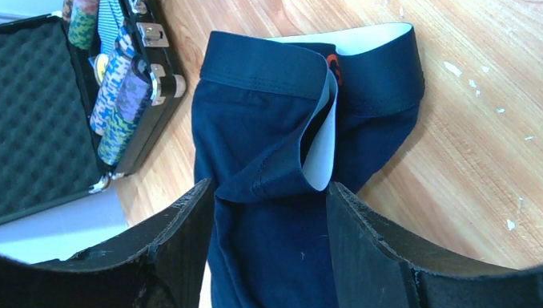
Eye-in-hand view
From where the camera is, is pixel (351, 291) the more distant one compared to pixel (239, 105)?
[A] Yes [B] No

[B]

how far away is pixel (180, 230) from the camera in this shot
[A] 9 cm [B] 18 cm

[A]

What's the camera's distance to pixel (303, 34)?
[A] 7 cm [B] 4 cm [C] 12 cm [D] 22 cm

[D]

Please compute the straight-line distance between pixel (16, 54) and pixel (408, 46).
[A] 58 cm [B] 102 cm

[A]

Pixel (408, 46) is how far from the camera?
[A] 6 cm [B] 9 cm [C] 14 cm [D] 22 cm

[C]

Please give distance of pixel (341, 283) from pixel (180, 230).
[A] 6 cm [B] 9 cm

[A]

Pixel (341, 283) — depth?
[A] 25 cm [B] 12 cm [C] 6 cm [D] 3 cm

[B]

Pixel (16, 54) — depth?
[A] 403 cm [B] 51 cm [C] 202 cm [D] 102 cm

[B]

